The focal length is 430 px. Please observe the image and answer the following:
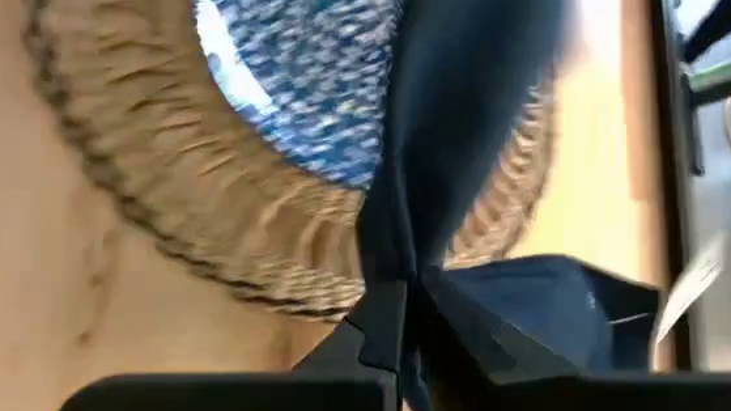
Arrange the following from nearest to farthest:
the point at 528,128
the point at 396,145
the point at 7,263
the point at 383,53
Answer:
the point at 396,145
the point at 7,263
the point at 383,53
the point at 528,128

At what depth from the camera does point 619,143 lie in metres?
0.43

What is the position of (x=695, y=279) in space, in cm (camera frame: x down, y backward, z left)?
(7.7, -43.2, -34.3)

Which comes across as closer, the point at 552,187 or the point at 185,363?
the point at 185,363

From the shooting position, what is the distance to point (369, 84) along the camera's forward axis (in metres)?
0.28

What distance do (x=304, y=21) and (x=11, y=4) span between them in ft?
0.48

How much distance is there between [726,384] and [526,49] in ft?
0.40

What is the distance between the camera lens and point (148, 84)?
22.8cm

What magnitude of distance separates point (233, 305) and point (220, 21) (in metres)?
0.15

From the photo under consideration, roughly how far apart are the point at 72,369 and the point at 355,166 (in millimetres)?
176

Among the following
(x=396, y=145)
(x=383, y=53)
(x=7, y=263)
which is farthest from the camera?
(x=383, y=53)

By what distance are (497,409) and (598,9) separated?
51.1cm

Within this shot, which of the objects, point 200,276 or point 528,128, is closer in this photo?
point 200,276

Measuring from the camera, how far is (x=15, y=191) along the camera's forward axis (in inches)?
7.77

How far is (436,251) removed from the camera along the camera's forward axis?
0.12 meters

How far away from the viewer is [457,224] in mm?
123

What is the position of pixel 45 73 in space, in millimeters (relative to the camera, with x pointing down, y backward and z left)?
(-64, -209, 156)

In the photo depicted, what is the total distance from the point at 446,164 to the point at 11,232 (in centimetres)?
20.0

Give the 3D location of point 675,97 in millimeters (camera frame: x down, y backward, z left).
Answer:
(-121, -469, -347)

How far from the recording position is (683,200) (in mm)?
444

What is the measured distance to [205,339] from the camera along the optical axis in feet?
0.74

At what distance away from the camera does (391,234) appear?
11.1 centimetres

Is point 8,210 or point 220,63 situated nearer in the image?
point 8,210
